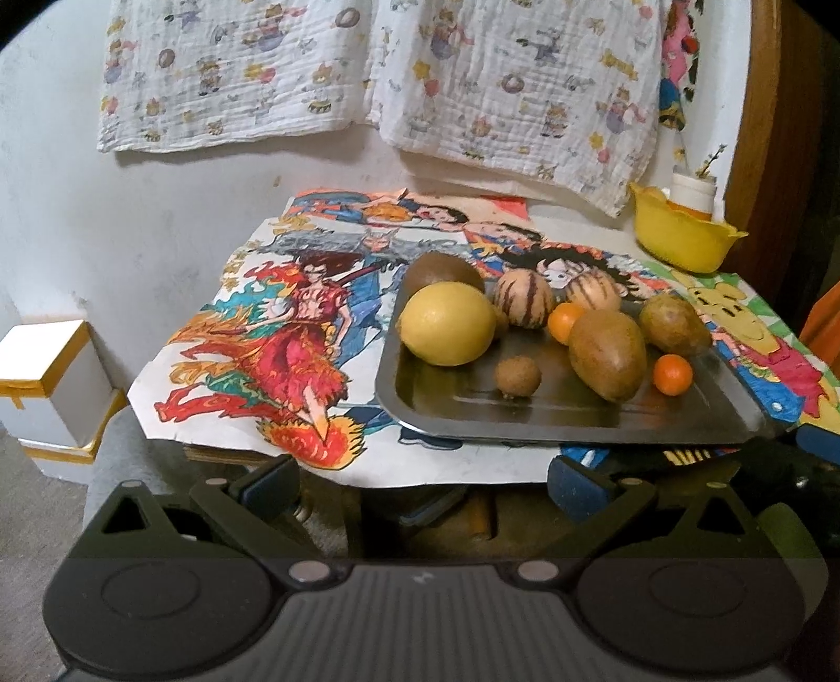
the brown round fruit at 517,375 grip opening - 30 millimetres.
the lemon_width - 59 millimetres.
the grey metal tray camera distance - 237 millimetres.
